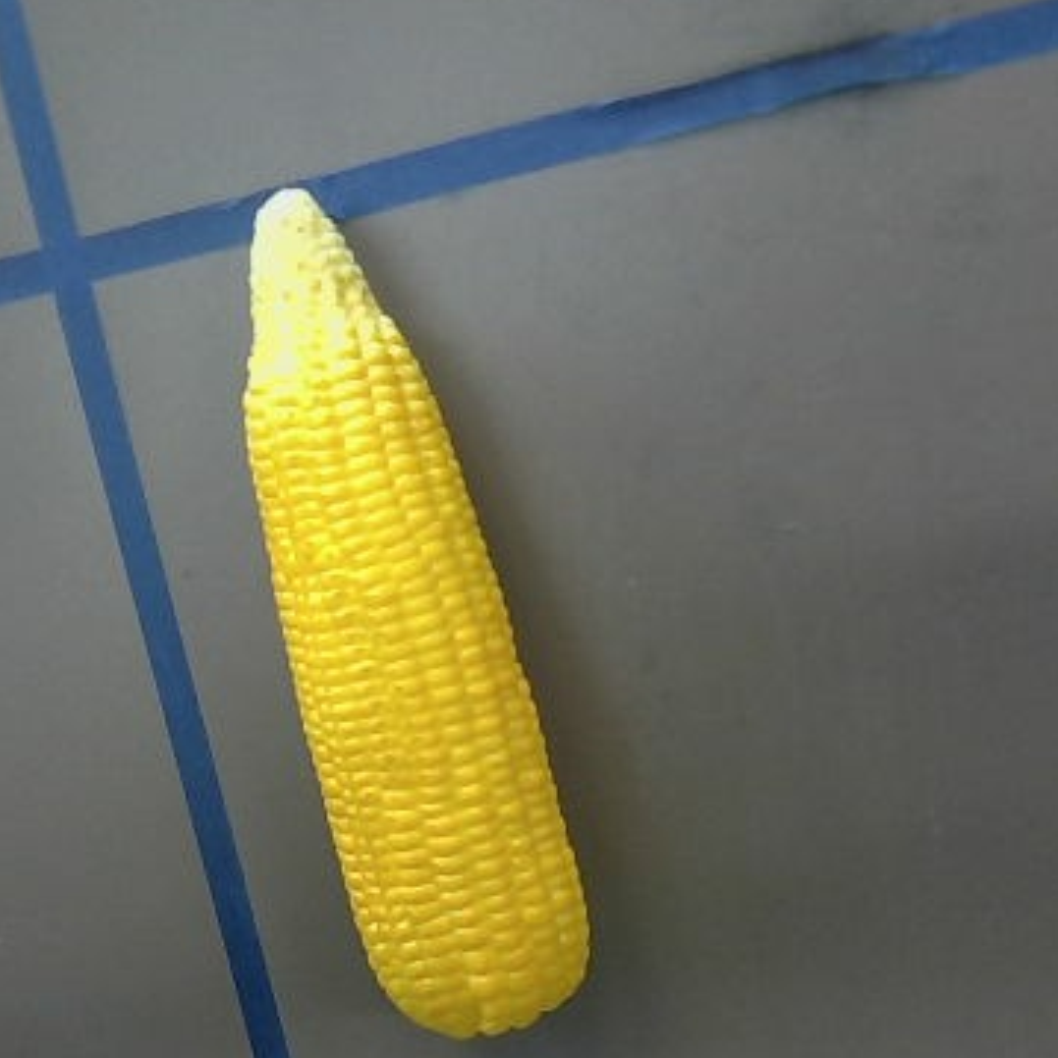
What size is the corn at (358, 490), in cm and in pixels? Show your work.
True span ≈ 18.1 cm
Opposite edges: (280, 193), (502, 1030)
Apparent span = √((502 - 280)² + (1030 - 193)²) = 866 px
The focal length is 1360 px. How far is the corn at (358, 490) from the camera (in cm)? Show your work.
Depth = focal length · true span / apparent span = 1360 · 18.1 / 866 = 28.4 cm
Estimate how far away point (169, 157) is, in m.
0.303
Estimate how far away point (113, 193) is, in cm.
30.8
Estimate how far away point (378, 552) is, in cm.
27.6
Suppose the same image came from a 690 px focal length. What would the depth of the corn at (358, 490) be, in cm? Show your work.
Depth = focal length · true span / apparent span = 690 · 18.1 / 866 = 14.4 cm
